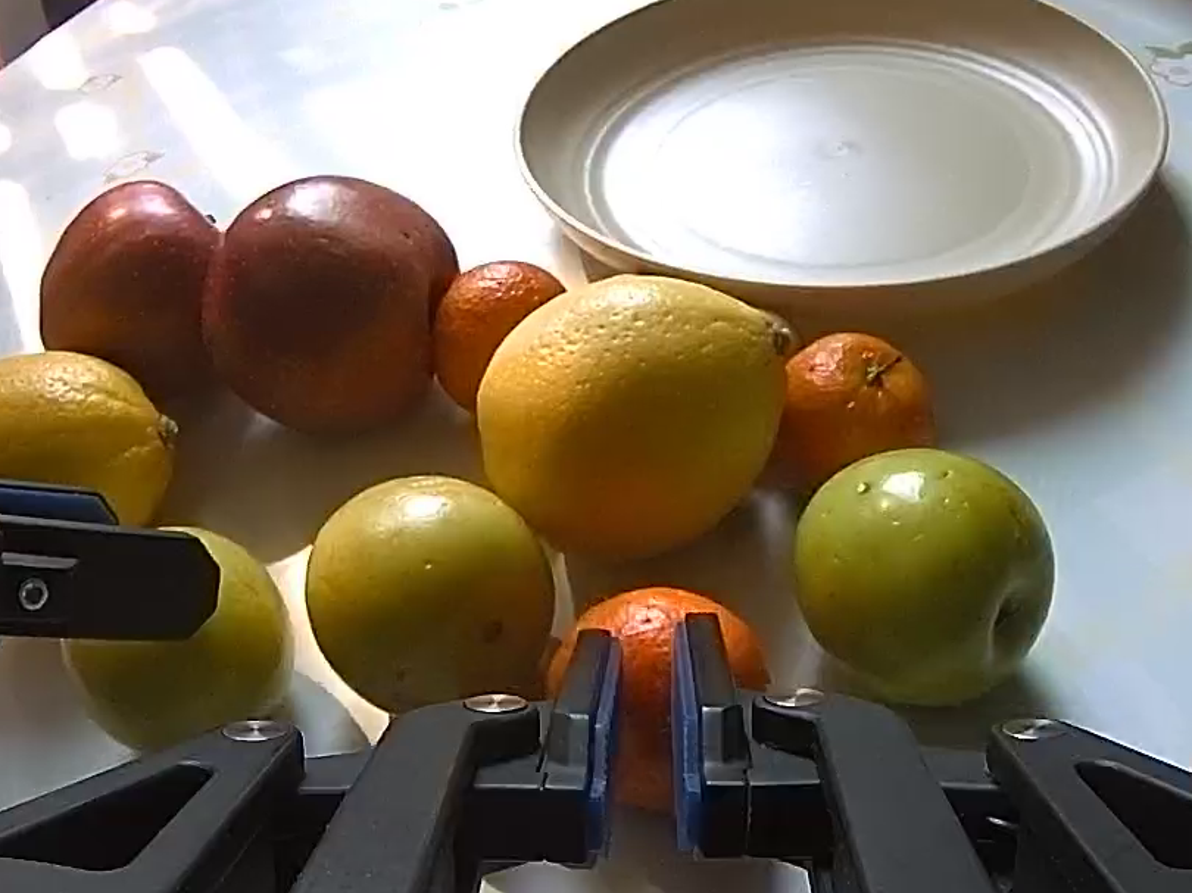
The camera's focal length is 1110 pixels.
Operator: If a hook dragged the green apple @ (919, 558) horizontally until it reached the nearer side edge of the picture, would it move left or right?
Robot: right
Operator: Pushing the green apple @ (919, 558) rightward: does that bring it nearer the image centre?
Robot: no
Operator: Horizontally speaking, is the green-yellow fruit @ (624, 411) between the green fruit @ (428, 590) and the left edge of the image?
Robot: no
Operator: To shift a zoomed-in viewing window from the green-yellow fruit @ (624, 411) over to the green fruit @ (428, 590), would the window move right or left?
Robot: left
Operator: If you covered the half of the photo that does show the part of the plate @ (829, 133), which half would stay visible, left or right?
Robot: left
